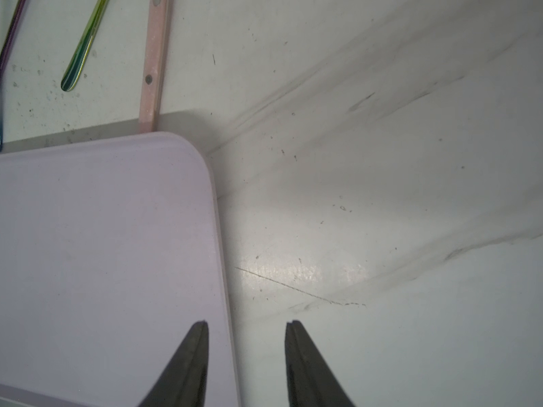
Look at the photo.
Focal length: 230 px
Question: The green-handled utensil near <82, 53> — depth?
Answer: 168 mm

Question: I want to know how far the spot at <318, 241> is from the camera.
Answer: 167 mm

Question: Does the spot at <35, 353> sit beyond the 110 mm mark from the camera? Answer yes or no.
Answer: Yes

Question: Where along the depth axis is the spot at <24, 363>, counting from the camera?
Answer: 239 mm

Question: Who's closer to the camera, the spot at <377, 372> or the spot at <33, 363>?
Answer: The spot at <377, 372>

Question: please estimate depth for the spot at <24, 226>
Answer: 200 mm

